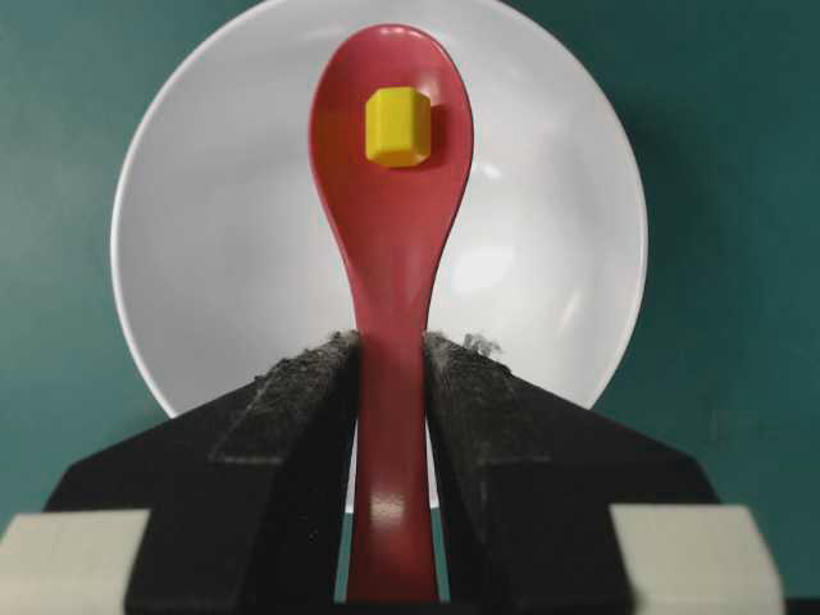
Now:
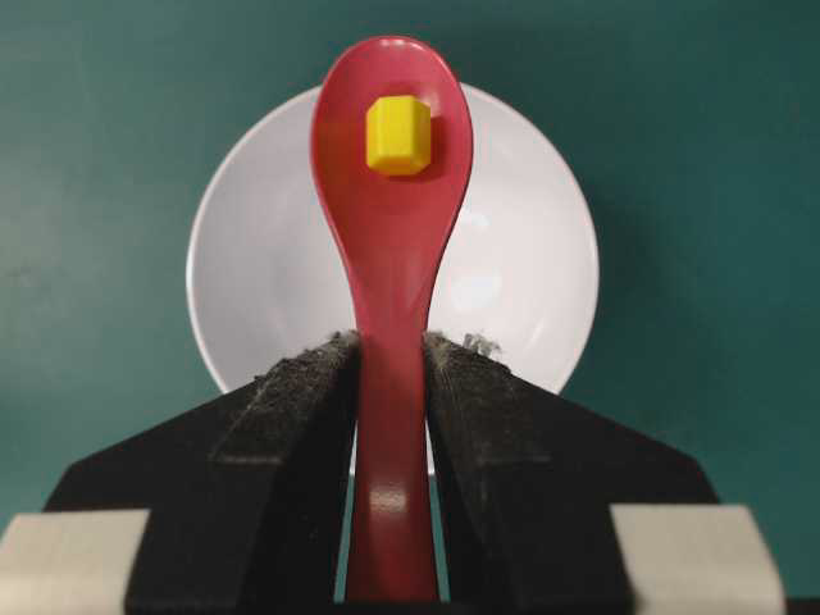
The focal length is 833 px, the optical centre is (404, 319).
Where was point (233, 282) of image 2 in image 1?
[178, 262]
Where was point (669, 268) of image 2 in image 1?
[732, 214]
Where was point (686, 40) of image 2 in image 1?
out of view
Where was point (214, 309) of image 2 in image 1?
[152, 300]
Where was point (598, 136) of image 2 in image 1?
[640, 47]
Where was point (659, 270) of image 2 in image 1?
[719, 218]
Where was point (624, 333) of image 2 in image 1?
[676, 299]
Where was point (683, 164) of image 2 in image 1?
[749, 79]
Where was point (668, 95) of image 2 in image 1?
out of view
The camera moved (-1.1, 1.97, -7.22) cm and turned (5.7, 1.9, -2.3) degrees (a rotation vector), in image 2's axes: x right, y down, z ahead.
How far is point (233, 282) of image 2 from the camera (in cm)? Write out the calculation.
Match in image 1: (178, 262)
Lens distortion: small
With the camera's turn undone = (178, 262) rotated by (-5.7, -1.9, 2.3) degrees = (149, 335)
Disparity in x = 149 - 233 = -84 px
Pixels from centre = 149 - 404 = -255 px
Depth = (focal length * move right - pixels from centre * move ahead) / disparity = (833 * (-1.1) - (-255) * (-7.22)) / (-84) = (-916.3 - 1841.1) / (-84) = -2757.4 / (-84) = 32.8 cm
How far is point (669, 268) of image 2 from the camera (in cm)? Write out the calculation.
Match in image 1: (732, 214)
Lens distortion: small
With the camera's turn undone = (732, 214) rotated by (-5.7, -1.9, 2.3) degrees = (701, 311)
Disparity in y = 311 - 268 = 43 px
Pixels from centre = 311 - 319 = -8 px
Depth = (focal length * move down - pixels from centre * move ahead) / disparity = (833 * 1.97 - (-8) * (-7.22)) / 43 = (1641.01 - 57.76) / 43 = 1583.25 / 43 = 36.8 cm
